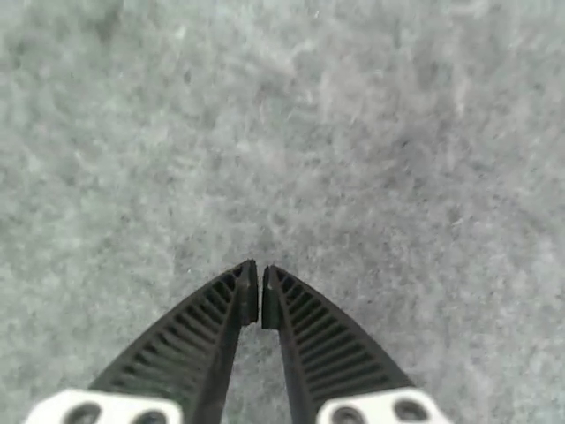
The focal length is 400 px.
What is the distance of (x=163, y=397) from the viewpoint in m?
0.077

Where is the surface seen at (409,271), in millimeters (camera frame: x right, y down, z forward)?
(41, 21, 141)

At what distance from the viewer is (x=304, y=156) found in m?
0.135

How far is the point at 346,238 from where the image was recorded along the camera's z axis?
5.38 inches

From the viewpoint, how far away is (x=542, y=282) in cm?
15.0

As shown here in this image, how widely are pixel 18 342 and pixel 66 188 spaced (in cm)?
4.7

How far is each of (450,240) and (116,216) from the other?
114mm

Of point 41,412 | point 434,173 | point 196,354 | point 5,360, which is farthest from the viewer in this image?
point 434,173

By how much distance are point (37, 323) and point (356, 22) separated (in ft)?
0.462

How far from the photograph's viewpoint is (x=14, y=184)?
11.8cm

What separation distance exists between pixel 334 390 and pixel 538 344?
0.109 metres

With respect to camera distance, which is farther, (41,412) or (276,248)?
(276,248)

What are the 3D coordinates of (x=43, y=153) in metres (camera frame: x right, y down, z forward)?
(-0.074, -0.018, 0.120)

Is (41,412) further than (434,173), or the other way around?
(434,173)

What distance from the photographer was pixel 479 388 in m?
0.144

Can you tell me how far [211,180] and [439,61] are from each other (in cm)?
9.2

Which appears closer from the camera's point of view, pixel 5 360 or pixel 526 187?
pixel 5 360

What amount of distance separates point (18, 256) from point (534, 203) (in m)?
0.176

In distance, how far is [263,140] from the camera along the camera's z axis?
13.3cm

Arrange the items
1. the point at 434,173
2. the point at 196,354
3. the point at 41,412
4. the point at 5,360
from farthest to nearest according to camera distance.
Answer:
the point at 434,173 → the point at 5,360 → the point at 196,354 → the point at 41,412

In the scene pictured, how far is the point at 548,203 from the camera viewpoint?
152 millimetres

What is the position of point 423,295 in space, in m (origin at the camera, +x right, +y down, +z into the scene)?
(0.047, 0.029, 0.141)

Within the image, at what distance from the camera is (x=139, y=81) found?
4.96 inches
